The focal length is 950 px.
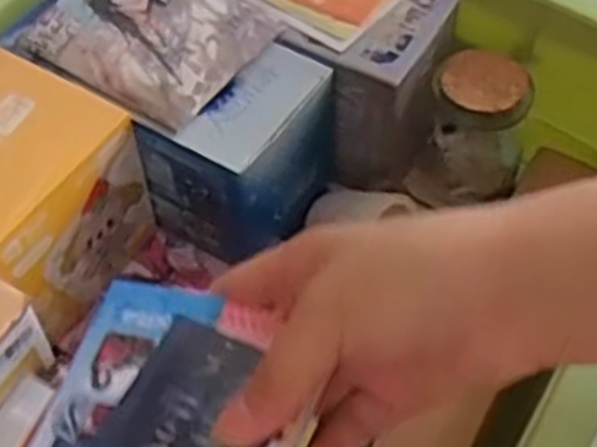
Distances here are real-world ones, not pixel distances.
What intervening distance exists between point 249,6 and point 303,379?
0.714 ft

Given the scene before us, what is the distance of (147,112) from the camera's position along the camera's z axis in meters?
0.418

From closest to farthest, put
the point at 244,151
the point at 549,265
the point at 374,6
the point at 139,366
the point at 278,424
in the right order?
1. the point at 549,265
2. the point at 278,424
3. the point at 139,366
4. the point at 244,151
5. the point at 374,6

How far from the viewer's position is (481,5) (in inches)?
18.44

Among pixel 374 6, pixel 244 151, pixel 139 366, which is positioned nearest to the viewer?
pixel 139 366

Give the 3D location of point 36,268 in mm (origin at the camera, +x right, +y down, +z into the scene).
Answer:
(-111, 19, 409)

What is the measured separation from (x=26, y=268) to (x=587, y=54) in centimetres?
27.8

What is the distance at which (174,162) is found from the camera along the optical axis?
427 millimetres

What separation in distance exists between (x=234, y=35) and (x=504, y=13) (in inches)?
5.37

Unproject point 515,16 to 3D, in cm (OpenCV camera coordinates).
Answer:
(10.8, -10.3, 46.1)

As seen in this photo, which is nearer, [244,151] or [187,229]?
[244,151]

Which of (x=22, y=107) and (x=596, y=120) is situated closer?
(x=22, y=107)

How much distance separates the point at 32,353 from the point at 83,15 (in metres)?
0.161

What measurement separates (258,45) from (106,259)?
12.6 centimetres

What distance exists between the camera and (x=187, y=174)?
1.411 ft

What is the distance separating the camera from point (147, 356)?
351 millimetres

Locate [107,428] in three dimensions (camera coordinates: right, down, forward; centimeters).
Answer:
(-6.6, 7.1, 33.6)

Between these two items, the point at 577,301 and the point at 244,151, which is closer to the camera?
the point at 577,301

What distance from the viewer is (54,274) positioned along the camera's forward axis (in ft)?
1.375

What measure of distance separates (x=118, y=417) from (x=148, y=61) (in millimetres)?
167

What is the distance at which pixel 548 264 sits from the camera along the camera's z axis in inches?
11.14

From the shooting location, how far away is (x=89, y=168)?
408 mm

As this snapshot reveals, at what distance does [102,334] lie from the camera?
364mm
